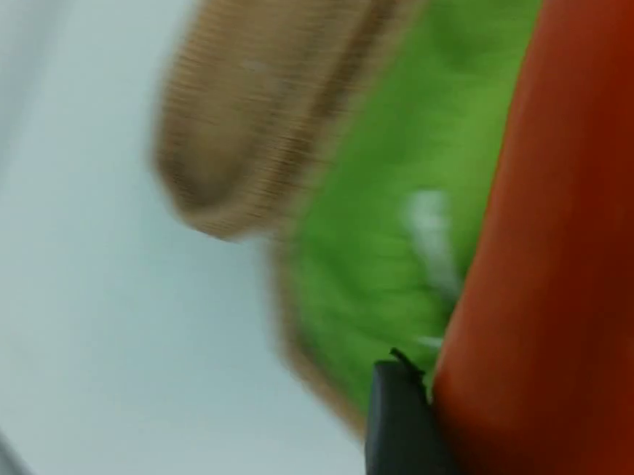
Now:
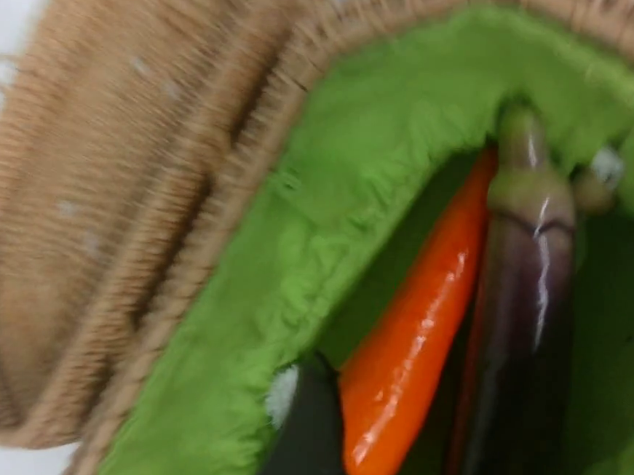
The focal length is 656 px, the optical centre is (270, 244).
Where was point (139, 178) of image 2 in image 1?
[323, 38]
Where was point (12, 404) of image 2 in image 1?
[212, 206]
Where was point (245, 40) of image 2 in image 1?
out of view
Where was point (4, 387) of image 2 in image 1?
[204, 198]
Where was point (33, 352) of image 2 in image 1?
[227, 174]
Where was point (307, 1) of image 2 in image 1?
out of view
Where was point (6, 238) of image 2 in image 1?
[203, 100]
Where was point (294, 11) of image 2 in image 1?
out of view
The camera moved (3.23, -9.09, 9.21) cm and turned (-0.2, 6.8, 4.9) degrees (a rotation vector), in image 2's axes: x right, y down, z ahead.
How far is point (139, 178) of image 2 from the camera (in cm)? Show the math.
In image 1: (323, 38)
Lens distortion: small
Without the rotation = (323, 38) rotated by (0.2, -6.8, -4.9) degrees = (227, 35)
Disparity in y = 35 − 178 = -143 px
Pixels from centre = 35 − 244 = -209 px
Depth = (focal length × move down − pixels from centre × move ahead) / disparity = (656 × (-9.09) − (-209) × 9.21) / (-143) = (-5963.04 − (-1924.89)) / (-143) = -4038.15 / (-143) = 28.2 cm
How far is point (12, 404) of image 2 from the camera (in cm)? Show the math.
In image 1: (212, 206)
Lens distortion: small
Without the rotation = (212, 206) rotated by (0.2, -6.8, -4.9) degrees = (129, 212)
Disparity in y = 212 − 404 = -192 px
Pixels from centre = 212 − 244 = -32 px
Depth = (focal length × move down − pixels from centre × move ahead) / disparity = (656 × (-9.09) − (-32) × 9.21) / (-192) = (-5963.04 − (-294.72)) / (-192) = -5668.32 / (-192) = 29.5 cm
